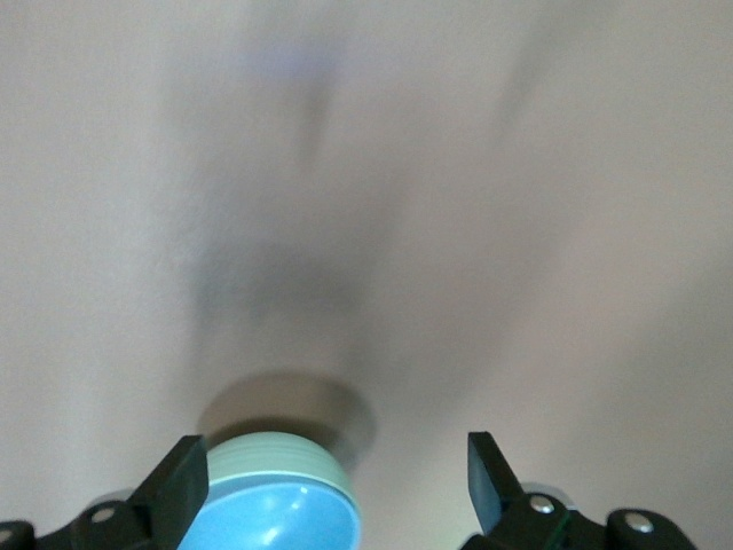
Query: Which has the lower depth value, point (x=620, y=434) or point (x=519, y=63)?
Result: point (x=519, y=63)
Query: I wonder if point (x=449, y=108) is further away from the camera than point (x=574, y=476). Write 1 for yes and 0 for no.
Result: 0
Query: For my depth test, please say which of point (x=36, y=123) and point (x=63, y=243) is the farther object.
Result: point (x=63, y=243)
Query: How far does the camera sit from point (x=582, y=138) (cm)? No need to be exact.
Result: 24
